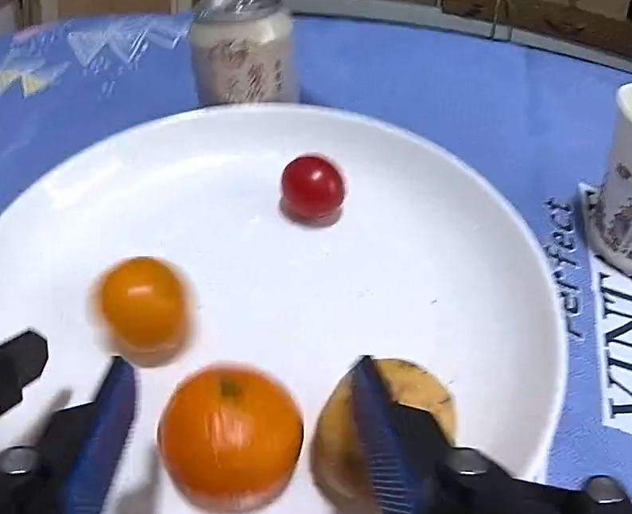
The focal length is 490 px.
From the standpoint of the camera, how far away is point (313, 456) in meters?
0.165

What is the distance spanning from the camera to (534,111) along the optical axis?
0.332 m

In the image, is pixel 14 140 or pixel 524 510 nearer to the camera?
pixel 524 510

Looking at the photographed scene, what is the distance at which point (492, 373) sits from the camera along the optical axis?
0.589 ft

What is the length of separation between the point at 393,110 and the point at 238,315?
0.638 ft

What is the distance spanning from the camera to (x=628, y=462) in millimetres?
161

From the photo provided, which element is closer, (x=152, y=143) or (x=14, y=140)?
(x=152, y=143)

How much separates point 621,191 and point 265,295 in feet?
0.605

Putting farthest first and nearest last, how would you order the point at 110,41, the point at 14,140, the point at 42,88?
the point at 110,41
the point at 42,88
the point at 14,140

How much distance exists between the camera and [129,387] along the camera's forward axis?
0.111 m

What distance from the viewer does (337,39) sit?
1.324 ft

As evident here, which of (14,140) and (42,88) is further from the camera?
(42,88)

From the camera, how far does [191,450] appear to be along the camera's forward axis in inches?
5.26

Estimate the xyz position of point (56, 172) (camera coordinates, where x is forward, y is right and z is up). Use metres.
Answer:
(0.230, -0.136, 0.045)

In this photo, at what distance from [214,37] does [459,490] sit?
9.94 inches

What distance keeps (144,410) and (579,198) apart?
26.9 cm

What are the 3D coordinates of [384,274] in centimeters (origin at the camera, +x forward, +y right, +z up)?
(22.4, 3.2, -0.8)

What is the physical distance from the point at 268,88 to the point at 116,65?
8.09 inches

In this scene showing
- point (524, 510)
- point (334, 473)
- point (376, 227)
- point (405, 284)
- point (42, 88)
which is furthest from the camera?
point (42, 88)

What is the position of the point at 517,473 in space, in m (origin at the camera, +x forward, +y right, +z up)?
(0.135, 0.065, -0.067)

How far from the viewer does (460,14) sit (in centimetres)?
106.0

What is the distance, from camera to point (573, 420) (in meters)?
0.177

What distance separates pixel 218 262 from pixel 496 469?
0.567ft
